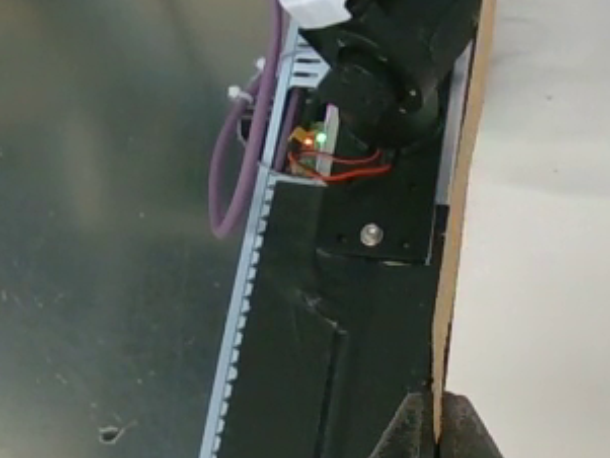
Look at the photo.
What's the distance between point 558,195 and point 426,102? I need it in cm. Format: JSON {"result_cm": 10.8}
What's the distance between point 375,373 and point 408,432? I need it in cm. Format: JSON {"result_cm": 36.3}
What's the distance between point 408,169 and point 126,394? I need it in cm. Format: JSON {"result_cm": 22.5}
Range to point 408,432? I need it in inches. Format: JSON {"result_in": 4.6}
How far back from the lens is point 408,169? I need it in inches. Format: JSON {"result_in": 20.3}
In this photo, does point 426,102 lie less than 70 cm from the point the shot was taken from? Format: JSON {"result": true}
